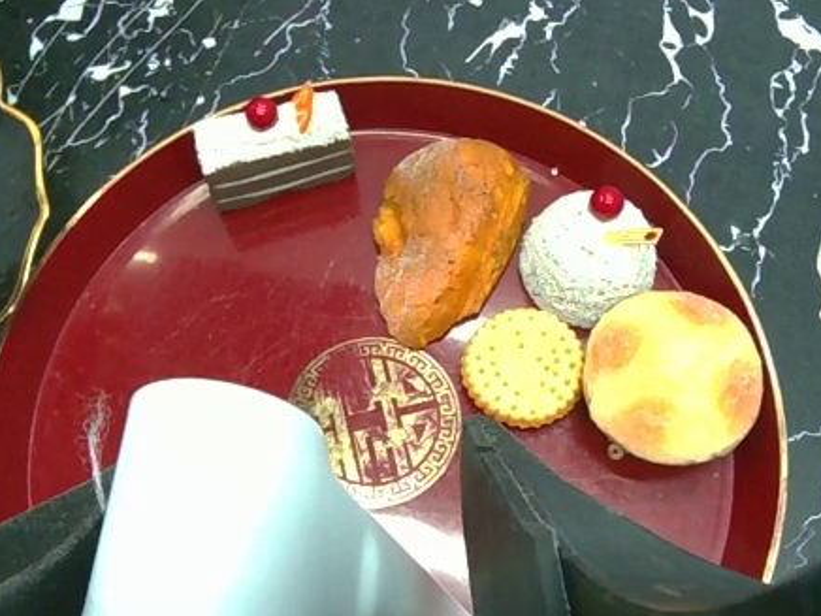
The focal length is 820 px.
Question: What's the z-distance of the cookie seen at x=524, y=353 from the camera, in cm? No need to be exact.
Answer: Roughly 32 cm from the viewpoint.

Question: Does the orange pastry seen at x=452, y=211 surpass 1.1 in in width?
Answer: yes

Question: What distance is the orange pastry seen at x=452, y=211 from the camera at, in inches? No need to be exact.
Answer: Depth: 13 in.

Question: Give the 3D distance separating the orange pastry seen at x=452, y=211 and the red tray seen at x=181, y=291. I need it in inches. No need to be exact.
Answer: roughly 5 in

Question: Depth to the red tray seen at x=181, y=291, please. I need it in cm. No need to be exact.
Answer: I'd estimate 36 cm.

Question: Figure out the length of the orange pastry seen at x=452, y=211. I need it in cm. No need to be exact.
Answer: I make the orange pastry seen at x=452, y=211 about 9 cm.

